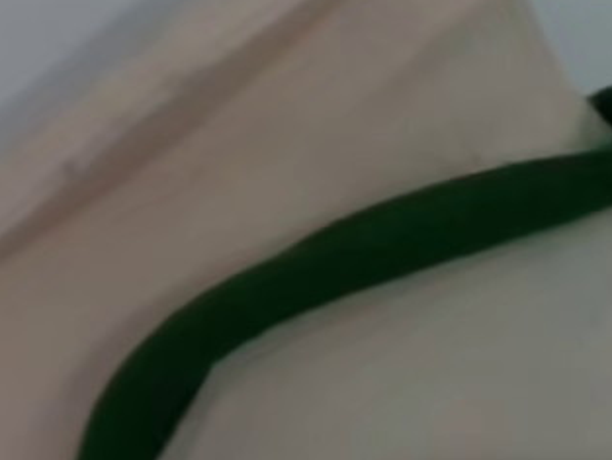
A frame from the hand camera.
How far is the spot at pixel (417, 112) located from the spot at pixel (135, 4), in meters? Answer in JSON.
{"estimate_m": 0.098}
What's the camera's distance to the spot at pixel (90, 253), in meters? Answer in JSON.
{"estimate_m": 0.222}
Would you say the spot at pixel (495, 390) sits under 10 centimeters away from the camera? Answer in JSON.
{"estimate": false}
